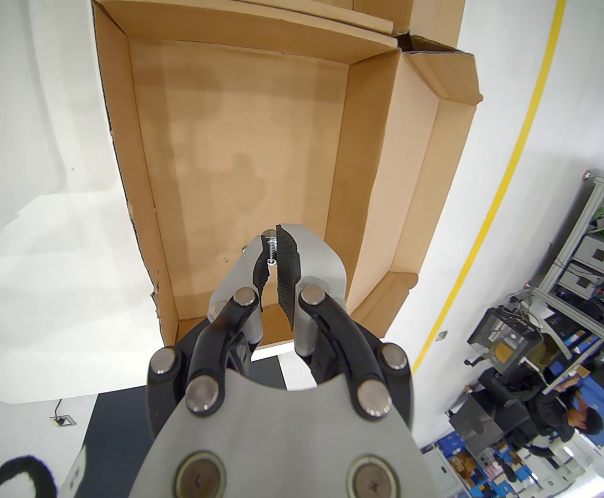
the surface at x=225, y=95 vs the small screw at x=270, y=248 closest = the small screw at x=270, y=248
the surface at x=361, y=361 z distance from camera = 6.6 cm
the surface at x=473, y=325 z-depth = 219.5 cm
